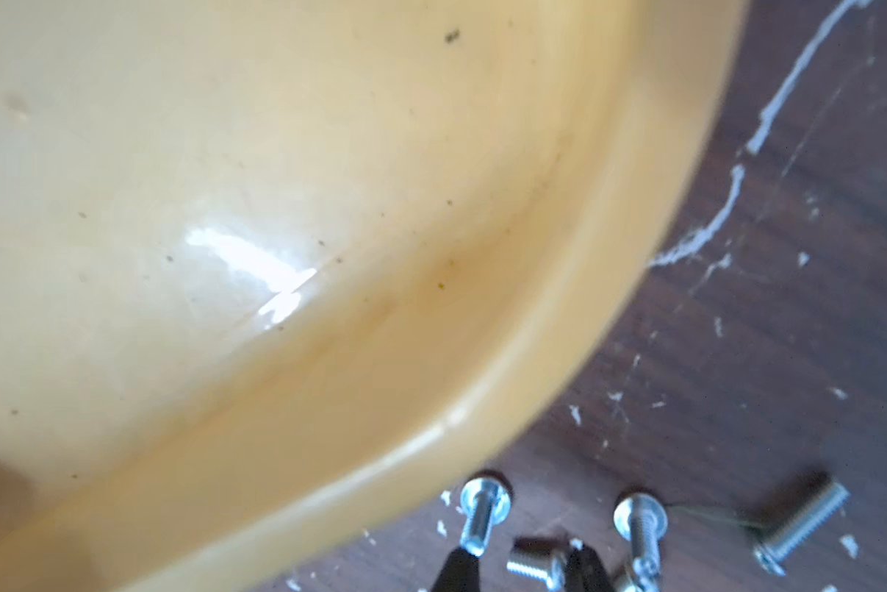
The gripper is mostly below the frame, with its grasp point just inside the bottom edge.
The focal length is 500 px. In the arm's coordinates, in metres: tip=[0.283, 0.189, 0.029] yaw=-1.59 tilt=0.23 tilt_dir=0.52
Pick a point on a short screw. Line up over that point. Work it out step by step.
Short screw: pixel (638, 515)
Going straight down, the gripper lands at: (527, 508)
Error right in the image ≈ 0.025 m
Error up in the image ≈ 0.002 m
Image right, in the arm's axes = (cos(yaw), sin(yaw)) = (cos(-1.59), sin(-1.59)) = (-0.019, -1.000)
Image up, in the arm's axes = (-sin(yaw), cos(yaw)) = (1.000, -0.019)
Move = error right × image right + error up × image up = 0.025 × (-0.019, -1.000) + 0.002 × (1.000, -0.019) = (0.002, -0.025) m
New position = tip + move = (0.283, 0.189) + (0.002, -0.025) = (0.285, 0.164) m
Distance to move = √(0.002² + (-0.025)²) = 0.025 m
Lined up before moving (within 0.02 m)? 0.025 ≥ 0.02, so no
